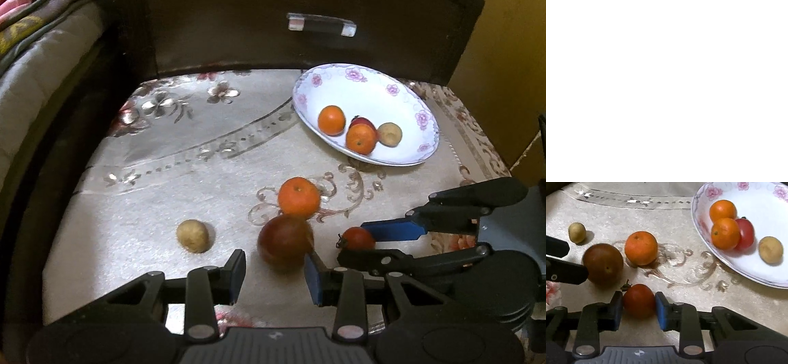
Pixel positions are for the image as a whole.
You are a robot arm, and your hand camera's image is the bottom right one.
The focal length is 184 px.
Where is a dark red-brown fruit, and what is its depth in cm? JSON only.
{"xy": [604, 266], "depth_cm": 16.7}
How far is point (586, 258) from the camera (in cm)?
17.2
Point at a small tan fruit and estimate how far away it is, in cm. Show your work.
Location: (577, 232)
Opposite edges: (577, 222), (577, 243)
Size in pixels = 243 - 222 = 21 px
Real size ≈ 2.7 cm
Depth = focal length · real size / size in pixels = 184 · 2.7 / 21 = 23.7 cm
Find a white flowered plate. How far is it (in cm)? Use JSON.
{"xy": [775, 215], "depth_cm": 19.4}
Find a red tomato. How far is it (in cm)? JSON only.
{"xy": [639, 299], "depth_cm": 13.6}
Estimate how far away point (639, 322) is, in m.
0.16
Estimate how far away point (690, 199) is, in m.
0.25
